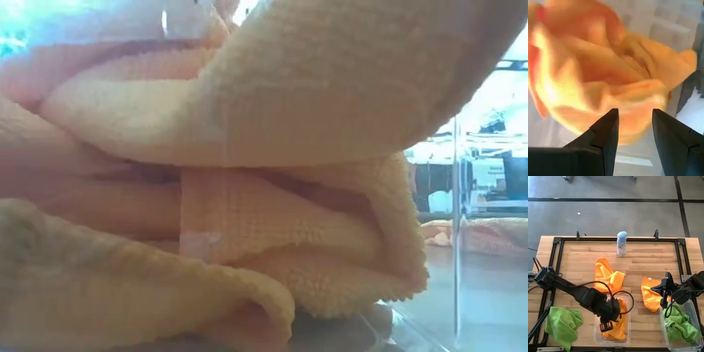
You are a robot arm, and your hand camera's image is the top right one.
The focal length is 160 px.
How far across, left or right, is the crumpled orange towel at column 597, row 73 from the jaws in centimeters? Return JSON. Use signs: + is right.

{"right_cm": -3.4}

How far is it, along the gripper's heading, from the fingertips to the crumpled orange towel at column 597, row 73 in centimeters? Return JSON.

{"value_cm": 4.9}

